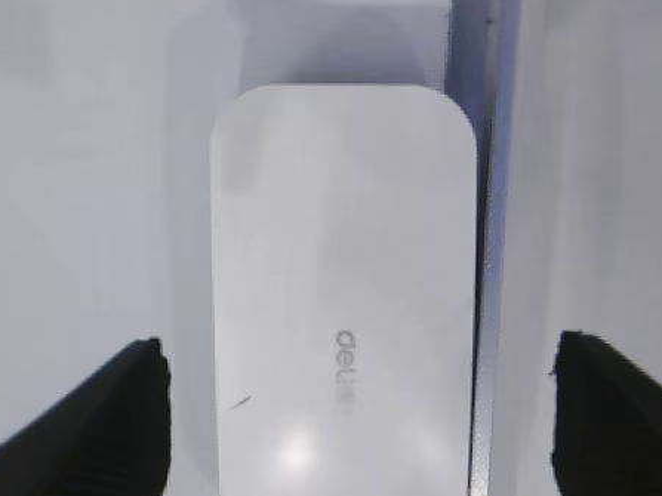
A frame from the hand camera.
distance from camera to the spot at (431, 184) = 15.5 centimetres
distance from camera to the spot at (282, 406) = 16.7 centimetres
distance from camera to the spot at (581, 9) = 18.9 centimetres
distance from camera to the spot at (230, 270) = 15.9 centimetres
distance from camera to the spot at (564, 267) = 20.5 centimetres
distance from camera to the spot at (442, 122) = 15.3 centimetres
